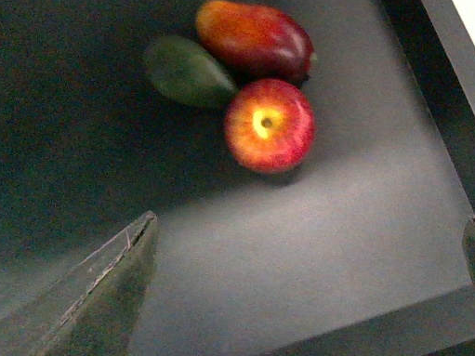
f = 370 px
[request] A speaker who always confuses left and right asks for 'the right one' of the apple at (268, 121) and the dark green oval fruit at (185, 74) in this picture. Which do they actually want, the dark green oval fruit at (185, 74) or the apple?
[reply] The dark green oval fruit.
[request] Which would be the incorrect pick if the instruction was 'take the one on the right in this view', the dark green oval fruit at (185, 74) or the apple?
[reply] The dark green oval fruit.
